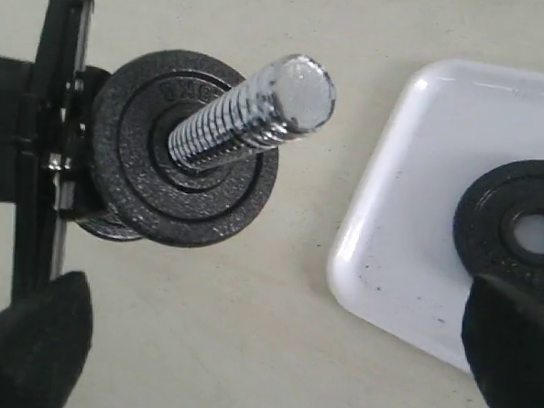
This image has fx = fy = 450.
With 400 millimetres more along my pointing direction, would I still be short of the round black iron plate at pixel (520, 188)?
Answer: nope
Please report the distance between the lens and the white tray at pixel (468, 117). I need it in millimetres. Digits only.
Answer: 320
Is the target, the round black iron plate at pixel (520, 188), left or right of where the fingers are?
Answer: right
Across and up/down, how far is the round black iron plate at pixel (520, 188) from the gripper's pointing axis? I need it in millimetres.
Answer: right: 147, then down: 29
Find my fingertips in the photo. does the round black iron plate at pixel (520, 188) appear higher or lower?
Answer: higher
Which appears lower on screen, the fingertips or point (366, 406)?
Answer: point (366, 406)
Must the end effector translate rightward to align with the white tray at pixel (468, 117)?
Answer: yep
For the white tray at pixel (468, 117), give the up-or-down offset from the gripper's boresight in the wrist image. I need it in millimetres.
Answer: up: 2
